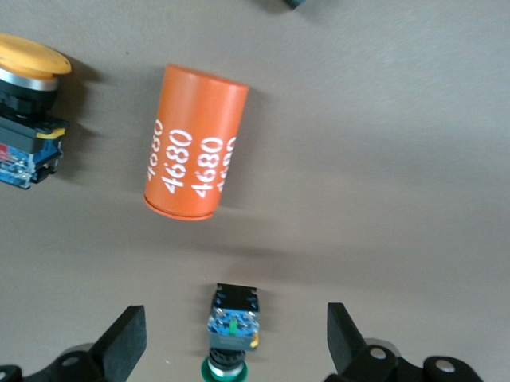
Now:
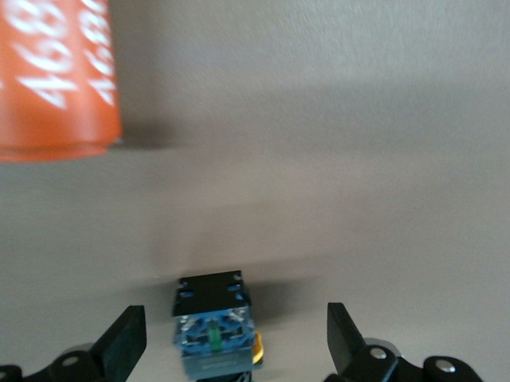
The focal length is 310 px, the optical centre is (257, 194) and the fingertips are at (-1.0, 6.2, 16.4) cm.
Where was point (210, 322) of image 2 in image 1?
[234, 316]
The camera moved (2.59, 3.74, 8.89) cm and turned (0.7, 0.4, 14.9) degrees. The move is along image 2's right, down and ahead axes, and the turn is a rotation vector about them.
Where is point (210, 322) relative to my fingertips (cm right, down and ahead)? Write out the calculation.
In image 1: (234, 316)
Lens distortion: small
Corrected for the turn = (234, 316) rotated by (-0.7, -0.4, -14.9) degrees = (265, 322)
Shift in x = 265 - 210 = 55 px
Pixels from centre = 265 - 257 = 8 px
Depth = (focal length × move right - pixels from centre × move ahead) / shift = (310 × 2.59 - 8 × 8.89) / 55 = (802.9 - 71.12) / 55 = 731.78 / 55 = 13.3 cm
Right of the camera = (x - centre x) × depth / focal length = (210 - 257) × 13.3 / 310 = -2.0 cm
Down from the camera = (y - centre y) × depth / focal length = (322 - 194) × 13.3 / 310 = 5.5 cm
From the fingertips = (right, down, depth) - fingertips = (-2.0, 5.5, 13.3) - (-1.0, 6.2, 16.4) = (-1.0, -0.7, -3.1) cm
If I closed now, would that point be between the fingertips? maybe
